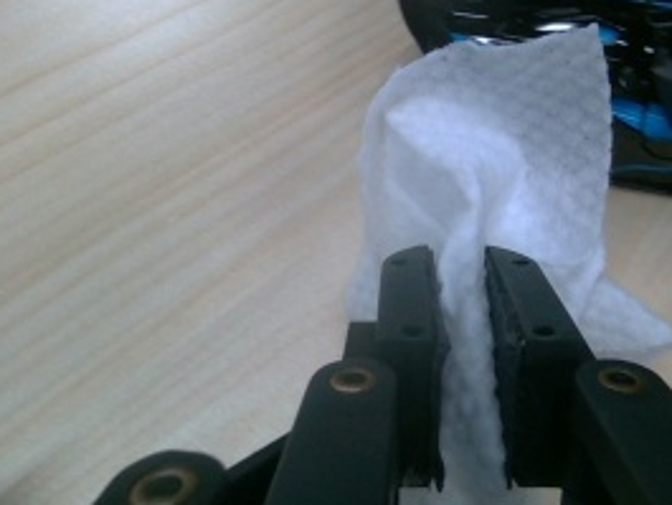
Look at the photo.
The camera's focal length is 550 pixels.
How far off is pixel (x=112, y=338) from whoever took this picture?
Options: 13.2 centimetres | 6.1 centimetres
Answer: 13.2 centimetres
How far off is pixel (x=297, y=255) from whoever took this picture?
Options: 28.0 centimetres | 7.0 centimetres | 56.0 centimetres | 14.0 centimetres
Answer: 14.0 centimetres
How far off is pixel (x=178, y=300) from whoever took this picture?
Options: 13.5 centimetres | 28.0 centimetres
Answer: 13.5 centimetres
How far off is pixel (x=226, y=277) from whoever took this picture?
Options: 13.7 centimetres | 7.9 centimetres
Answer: 13.7 centimetres
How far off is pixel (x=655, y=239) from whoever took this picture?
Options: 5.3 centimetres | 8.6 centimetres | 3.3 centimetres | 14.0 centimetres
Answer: 14.0 centimetres
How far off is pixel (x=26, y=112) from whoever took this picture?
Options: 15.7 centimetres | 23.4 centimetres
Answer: 15.7 centimetres
